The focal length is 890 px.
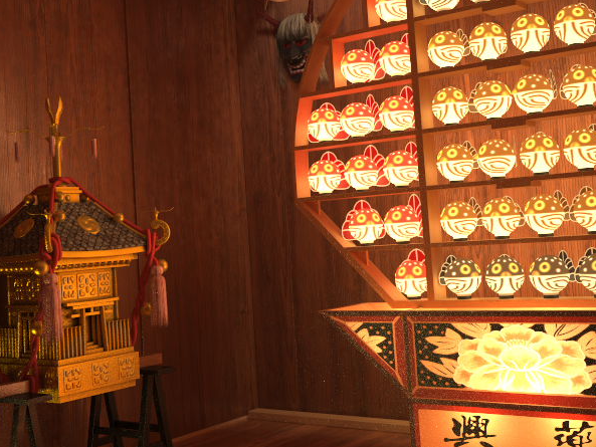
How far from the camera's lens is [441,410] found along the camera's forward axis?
10.8 feet

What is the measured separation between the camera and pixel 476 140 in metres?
3.97

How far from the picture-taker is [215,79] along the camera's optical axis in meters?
4.60

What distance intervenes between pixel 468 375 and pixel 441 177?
3.77ft

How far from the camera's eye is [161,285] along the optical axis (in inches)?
133

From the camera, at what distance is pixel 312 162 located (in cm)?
450

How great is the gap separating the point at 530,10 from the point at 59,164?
2.08m

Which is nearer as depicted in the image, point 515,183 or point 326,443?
point 515,183

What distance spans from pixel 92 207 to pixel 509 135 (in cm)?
181

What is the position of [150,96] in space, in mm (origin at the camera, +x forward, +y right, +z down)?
(4211, -706, -605)

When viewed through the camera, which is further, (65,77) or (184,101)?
(184,101)

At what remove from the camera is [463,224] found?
3.34m

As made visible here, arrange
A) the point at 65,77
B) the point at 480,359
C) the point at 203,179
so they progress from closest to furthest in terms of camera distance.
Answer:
the point at 480,359 → the point at 65,77 → the point at 203,179

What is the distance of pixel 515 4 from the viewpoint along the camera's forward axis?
3.19 metres

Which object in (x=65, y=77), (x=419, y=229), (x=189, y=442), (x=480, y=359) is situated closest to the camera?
(x=480, y=359)

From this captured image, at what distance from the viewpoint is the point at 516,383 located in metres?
3.11

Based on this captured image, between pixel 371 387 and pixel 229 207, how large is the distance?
116 centimetres

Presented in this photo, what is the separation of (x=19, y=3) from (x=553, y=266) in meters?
2.36

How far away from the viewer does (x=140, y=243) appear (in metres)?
3.35

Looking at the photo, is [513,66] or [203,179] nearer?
[513,66]

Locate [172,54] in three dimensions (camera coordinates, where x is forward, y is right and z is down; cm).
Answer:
(435, -62, -84)

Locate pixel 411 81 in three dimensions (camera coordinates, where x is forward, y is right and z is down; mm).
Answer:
(3522, 453, -566)

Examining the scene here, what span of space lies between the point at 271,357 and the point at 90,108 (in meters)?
1.63
